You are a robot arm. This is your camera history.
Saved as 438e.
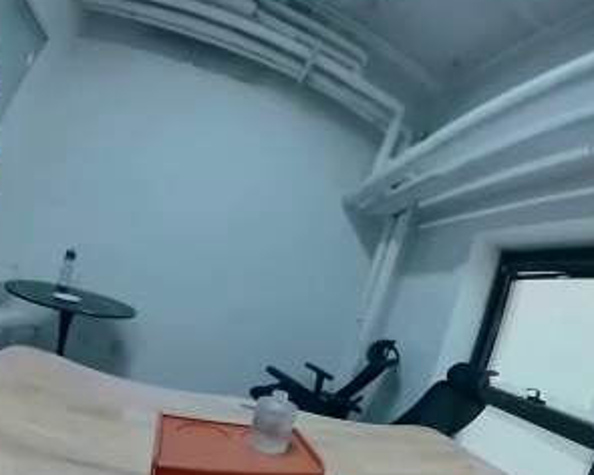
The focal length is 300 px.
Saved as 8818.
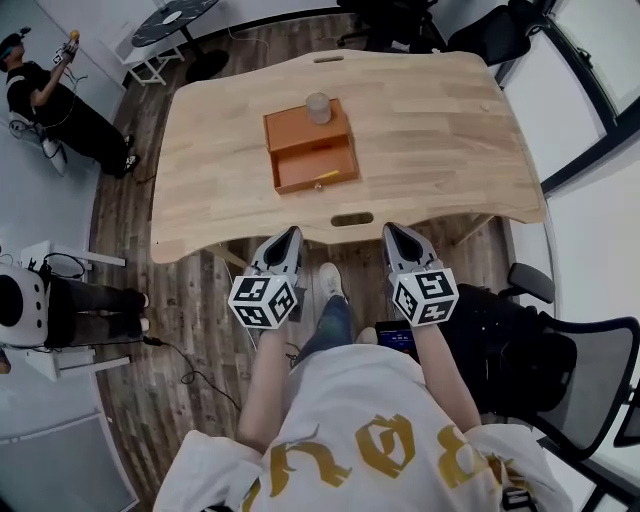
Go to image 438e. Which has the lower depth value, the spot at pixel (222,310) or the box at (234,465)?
It looks like the box at (234,465) is nearer.
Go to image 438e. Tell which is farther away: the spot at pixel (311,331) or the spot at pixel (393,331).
I think the spot at pixel (311,331).
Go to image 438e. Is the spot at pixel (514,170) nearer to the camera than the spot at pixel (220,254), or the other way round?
The spot at pixel (514,170) is the nearer one.
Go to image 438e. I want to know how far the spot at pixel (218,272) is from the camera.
Depth: 232 centimetres.
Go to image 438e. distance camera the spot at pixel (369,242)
The camera is 266 centimetres from the spot at pixel (369,242).
